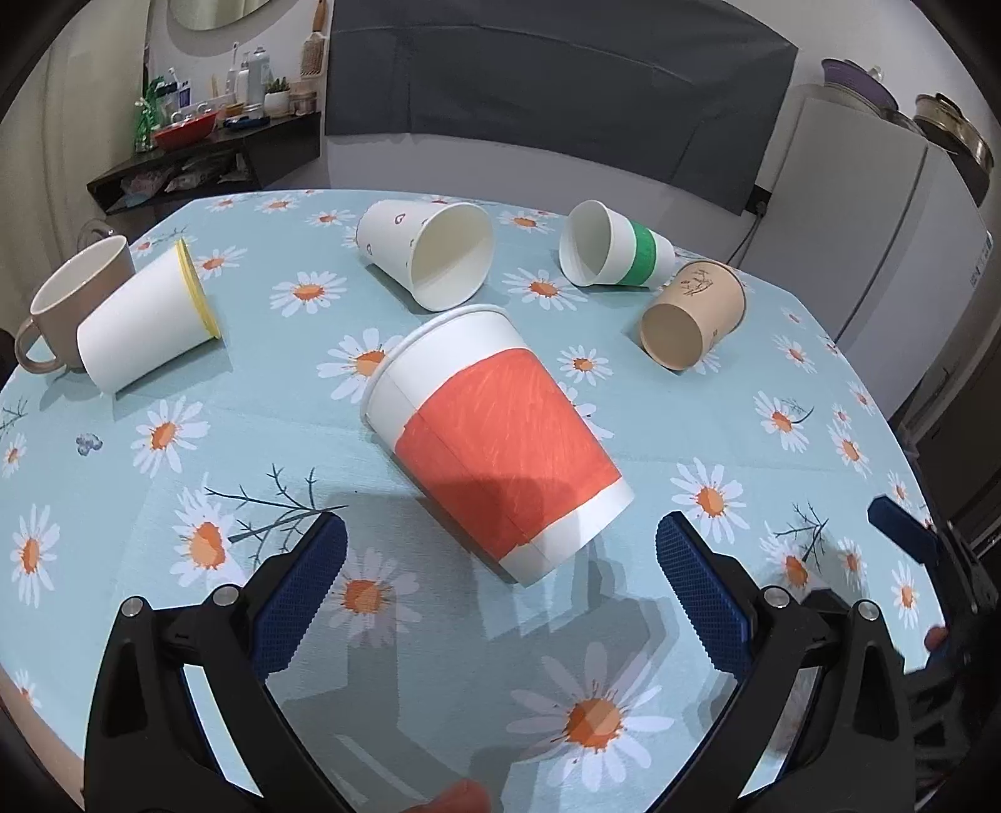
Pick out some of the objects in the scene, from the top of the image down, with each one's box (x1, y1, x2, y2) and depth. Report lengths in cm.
1. black wall shelf: [88, 112, 320, 213], 57.4 cm
2. white paper cup: [356, 200, 494, 311], 24.8 cm
3. white paper cup: [559, 200, 677, 289], 29.7 cm
4. brown paper cup: [640, 260, 746, 371], 23.1 cm
5. white and red paper cup: [362, 305, 633, 584], 12.1 cm

